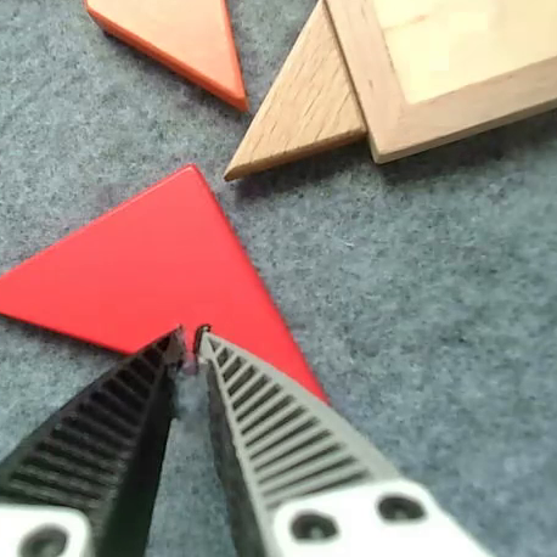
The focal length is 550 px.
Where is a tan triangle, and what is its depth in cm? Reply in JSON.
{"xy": [308, 116], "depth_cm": 12.7}
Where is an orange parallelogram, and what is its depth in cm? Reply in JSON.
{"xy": [170, 16], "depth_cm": 13.3}
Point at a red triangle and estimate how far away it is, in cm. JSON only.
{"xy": [159, 265], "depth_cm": 13.1}
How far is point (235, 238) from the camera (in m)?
0.13
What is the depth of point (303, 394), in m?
0.10
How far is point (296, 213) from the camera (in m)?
0.14
